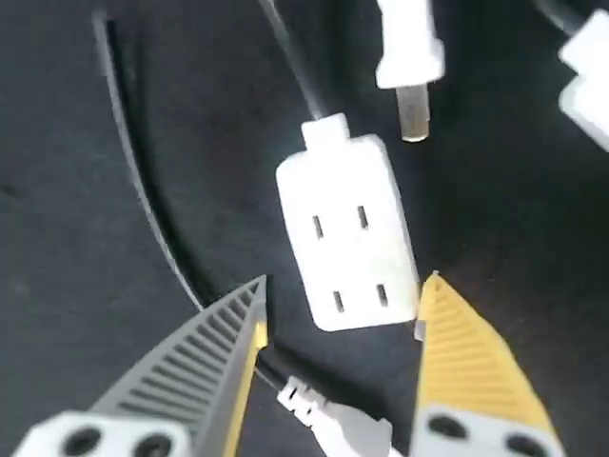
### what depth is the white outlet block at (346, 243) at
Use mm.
112 mm.

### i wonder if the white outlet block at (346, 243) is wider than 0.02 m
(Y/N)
Y.

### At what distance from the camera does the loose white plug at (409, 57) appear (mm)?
95 mm.

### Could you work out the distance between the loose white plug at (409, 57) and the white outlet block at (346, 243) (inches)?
1.8 in.

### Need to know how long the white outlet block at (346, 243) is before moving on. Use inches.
2.2 in.

